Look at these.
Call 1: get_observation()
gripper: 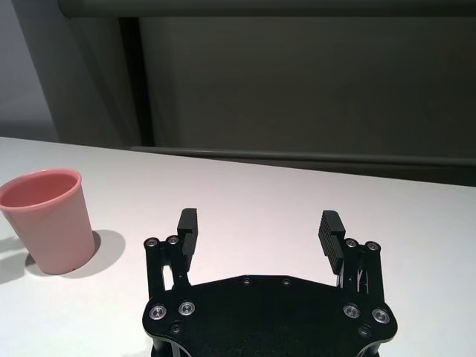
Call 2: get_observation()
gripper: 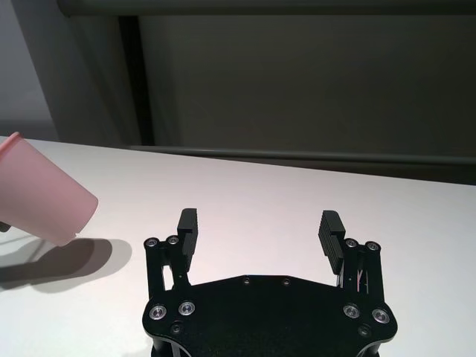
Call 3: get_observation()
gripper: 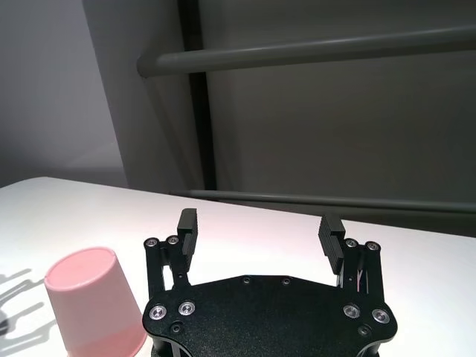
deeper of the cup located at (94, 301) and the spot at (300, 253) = the spot at (300, 253)
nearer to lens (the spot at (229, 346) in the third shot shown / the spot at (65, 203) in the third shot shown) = the spot at (229, 346) in the third shot shown
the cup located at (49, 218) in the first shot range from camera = 24.3cm
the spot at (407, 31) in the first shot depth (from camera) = 76.9cm
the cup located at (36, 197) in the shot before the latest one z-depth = 22.5cm
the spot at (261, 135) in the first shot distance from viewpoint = 95.9cm
